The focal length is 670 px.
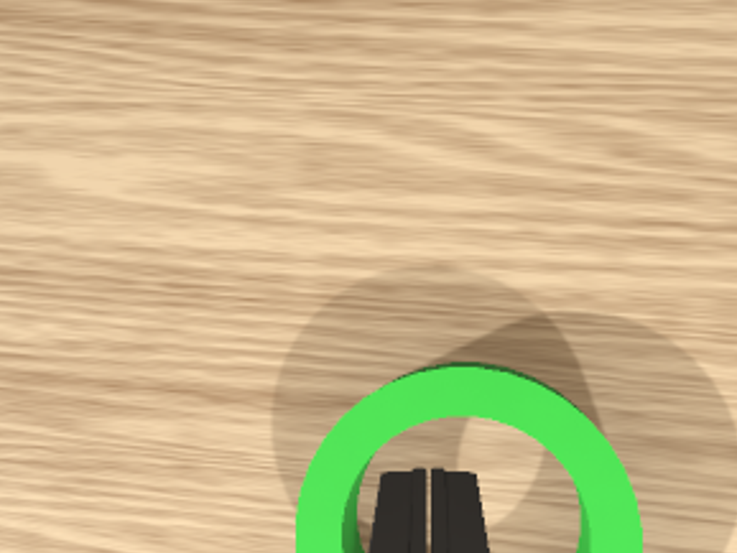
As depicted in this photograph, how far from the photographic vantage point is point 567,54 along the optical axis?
22.4cm

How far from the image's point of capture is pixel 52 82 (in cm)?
25.8

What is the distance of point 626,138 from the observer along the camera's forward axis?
219 mm

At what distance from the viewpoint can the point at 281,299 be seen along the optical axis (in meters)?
0.237

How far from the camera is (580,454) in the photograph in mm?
192

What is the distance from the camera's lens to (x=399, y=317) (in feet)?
0.752

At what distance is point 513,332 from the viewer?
22.2 centimetres

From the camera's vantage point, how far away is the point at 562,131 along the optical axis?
0.731 ft

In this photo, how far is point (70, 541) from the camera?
0.247 meters
